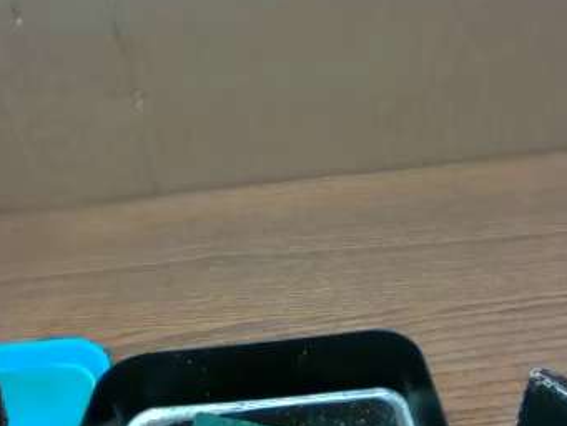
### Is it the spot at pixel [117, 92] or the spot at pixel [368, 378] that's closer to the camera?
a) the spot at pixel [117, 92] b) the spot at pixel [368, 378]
b

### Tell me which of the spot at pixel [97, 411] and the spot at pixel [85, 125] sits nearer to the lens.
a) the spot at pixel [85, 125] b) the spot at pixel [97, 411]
b

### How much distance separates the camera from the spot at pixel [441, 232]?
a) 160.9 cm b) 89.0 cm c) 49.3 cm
c

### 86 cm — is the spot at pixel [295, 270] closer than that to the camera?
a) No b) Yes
b

